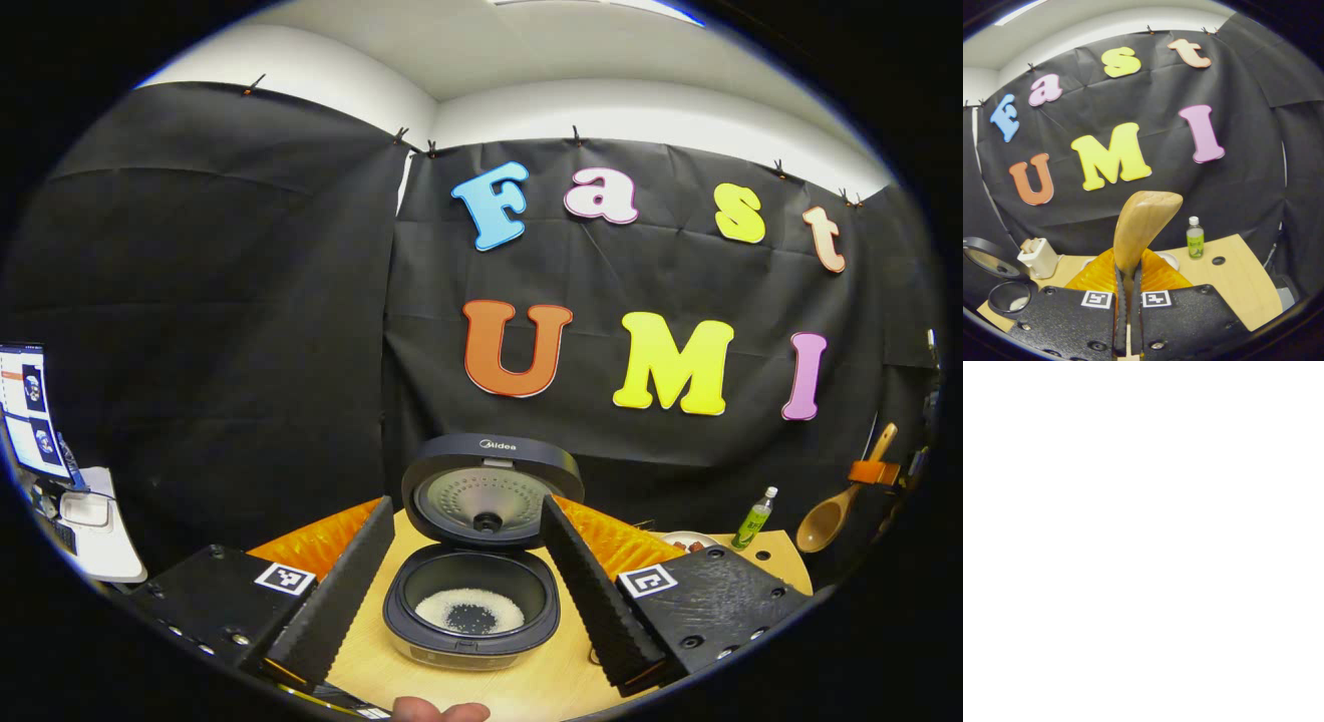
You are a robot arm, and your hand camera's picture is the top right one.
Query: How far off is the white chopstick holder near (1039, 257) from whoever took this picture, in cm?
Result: Depth: 51.1 centimetres.
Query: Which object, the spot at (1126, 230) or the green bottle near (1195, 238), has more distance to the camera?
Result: the green bottle near (1195, 238)
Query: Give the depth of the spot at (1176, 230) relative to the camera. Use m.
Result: The spot at (1176, 230) sits about 0.815 metres away.
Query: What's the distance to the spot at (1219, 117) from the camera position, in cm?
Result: I'd estimate 67.8 centimetres.
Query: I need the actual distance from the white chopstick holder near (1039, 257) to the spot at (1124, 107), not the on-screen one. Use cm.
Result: roughly 89.2 centimetres
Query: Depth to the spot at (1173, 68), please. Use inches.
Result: The depth is 25.3 inches.
